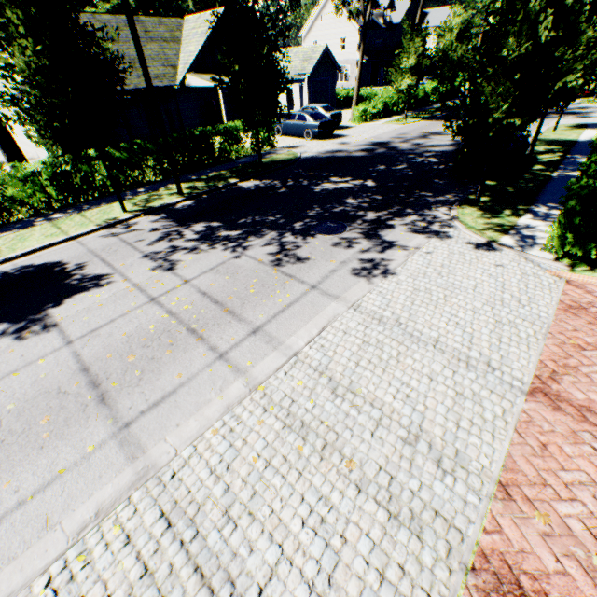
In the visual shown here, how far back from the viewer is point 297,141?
2092 centimetres

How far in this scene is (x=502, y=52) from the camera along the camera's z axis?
25.1 ft

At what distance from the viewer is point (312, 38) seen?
4556 cm

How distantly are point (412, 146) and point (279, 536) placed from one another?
1995cm

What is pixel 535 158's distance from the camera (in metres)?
14.4

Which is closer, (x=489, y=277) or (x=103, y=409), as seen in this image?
(x=103, y=409)

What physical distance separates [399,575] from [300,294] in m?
4.91

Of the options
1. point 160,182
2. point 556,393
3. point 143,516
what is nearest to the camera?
point 143,516

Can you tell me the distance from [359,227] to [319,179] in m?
5.37

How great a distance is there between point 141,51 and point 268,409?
12.0 m

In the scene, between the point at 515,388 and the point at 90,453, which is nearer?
the point at 90,453

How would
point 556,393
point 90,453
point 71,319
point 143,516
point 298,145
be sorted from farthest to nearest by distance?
point 298,145, point 71,319, point 556,393, point 90,453, point 143,516

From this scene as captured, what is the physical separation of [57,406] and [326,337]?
462cm

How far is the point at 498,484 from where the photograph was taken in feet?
12.0

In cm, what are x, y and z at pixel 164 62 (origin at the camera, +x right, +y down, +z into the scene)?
(-1014, -1791, 2261)

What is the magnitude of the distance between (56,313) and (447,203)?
1213 cm

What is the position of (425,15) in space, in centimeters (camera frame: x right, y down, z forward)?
(2061, -4582, 4831)

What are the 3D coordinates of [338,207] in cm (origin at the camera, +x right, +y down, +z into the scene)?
(145, -332, 1088)

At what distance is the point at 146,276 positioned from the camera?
308 inches

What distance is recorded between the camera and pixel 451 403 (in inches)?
177

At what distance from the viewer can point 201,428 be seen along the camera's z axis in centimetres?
438

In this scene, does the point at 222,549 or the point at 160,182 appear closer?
the point at 222,549

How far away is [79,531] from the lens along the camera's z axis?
346cm
